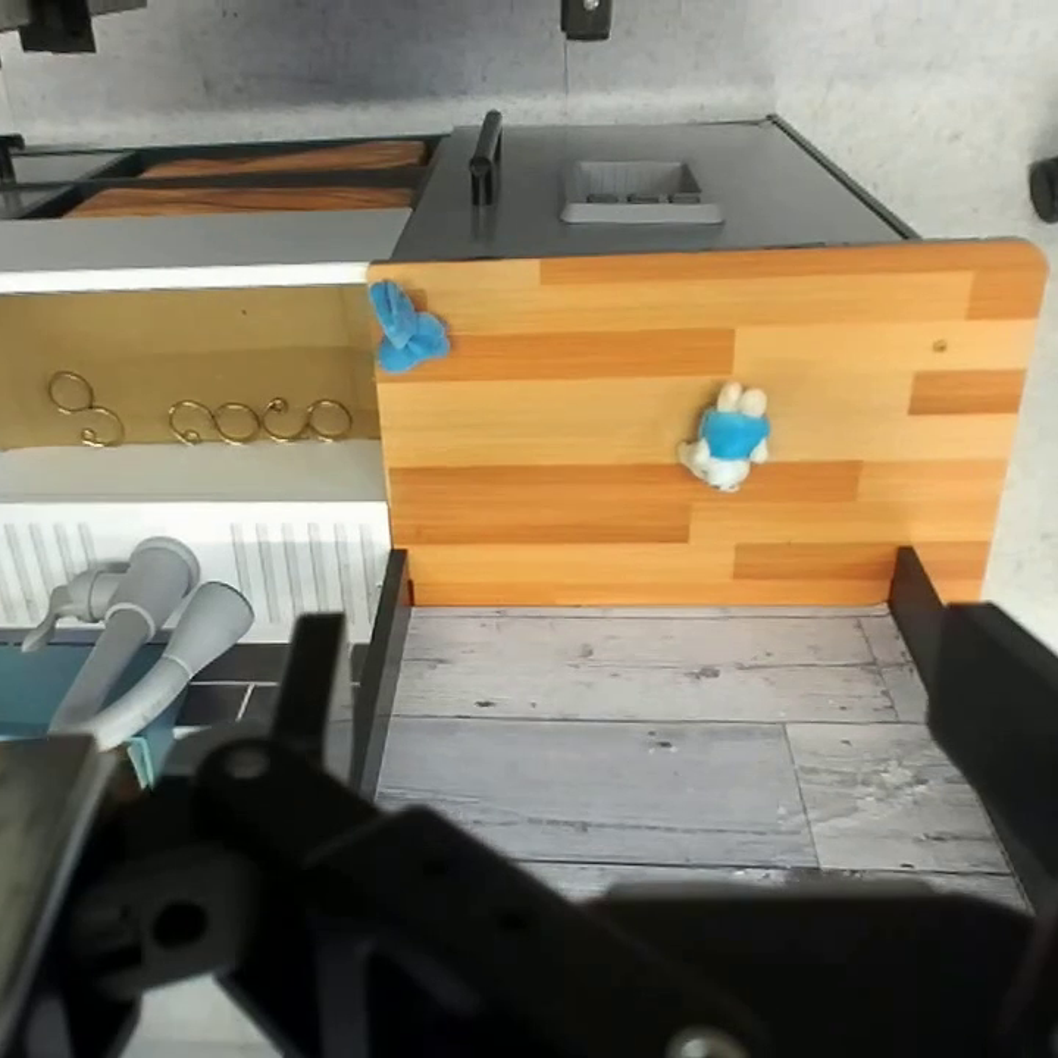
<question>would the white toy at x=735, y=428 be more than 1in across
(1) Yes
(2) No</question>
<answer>1</answer>
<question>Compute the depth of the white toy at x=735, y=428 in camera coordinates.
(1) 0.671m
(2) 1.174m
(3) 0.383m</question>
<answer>1</answer>
